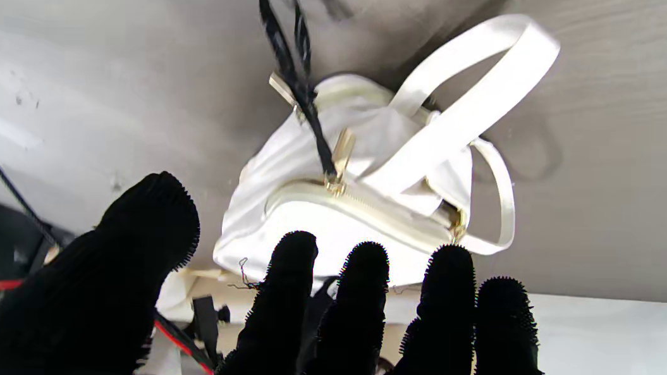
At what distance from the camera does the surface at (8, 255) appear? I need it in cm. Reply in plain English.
The surface at (8, 255) lies at roughly 100.0 centimeters from the camera.
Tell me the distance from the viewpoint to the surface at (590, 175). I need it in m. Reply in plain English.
The camera is separated from the surface at (590, 175) by 0.290 meters.
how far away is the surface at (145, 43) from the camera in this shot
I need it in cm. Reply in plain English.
The depth of the surface at (145, 43) is 25.7 centimeters.
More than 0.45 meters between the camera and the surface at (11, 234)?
Yes.
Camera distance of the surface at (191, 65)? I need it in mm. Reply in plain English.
The camera is separated from the surface at (191, 65) by 268 millimeters.
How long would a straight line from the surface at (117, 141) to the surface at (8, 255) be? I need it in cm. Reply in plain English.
Going straight from the surface at (117, 141) to the surface at (8, 255) covers 97.9 centimeters.
